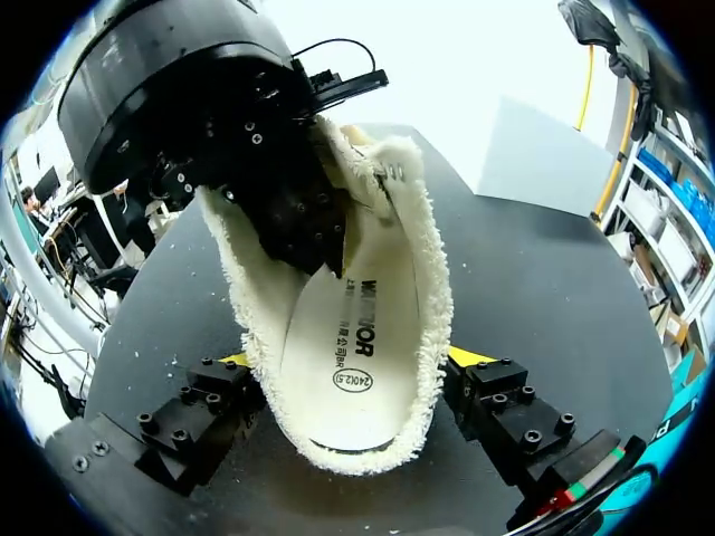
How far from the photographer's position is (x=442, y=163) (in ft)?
1.10

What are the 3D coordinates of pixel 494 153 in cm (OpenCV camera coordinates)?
(16.4, -13.6, 22.9)

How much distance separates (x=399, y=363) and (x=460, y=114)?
14.11 inches

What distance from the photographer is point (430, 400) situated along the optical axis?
0.235 ft

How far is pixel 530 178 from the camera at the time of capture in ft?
0.80

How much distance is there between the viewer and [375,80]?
0.255 ft

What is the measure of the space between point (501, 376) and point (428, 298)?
40 millimetres

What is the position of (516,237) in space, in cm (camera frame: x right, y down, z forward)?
(16.8, -3.0, 21.1)

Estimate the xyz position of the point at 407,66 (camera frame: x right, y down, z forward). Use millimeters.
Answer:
(130, -540, 461)

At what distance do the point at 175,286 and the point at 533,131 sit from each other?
1.360ft

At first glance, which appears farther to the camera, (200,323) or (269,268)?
(200,323)

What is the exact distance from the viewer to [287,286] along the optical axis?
118mm

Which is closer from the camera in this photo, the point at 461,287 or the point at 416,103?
the point at 461,287

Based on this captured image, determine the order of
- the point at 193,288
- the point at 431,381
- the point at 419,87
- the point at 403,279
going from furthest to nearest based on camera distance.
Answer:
the point at 419,87, the point at 193,288, the point at 403,279, the point at 431,381

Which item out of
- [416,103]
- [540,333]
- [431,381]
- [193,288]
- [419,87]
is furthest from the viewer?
[416,103]

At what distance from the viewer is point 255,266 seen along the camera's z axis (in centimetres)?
10.3

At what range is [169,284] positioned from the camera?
0.15 metres

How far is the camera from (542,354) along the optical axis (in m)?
0.12

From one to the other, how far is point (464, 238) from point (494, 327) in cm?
9.4

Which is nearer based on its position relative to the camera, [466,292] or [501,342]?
[501,342]

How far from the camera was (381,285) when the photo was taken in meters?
0.12

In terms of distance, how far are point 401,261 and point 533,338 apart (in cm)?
12.0

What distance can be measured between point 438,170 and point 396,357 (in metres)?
0.30
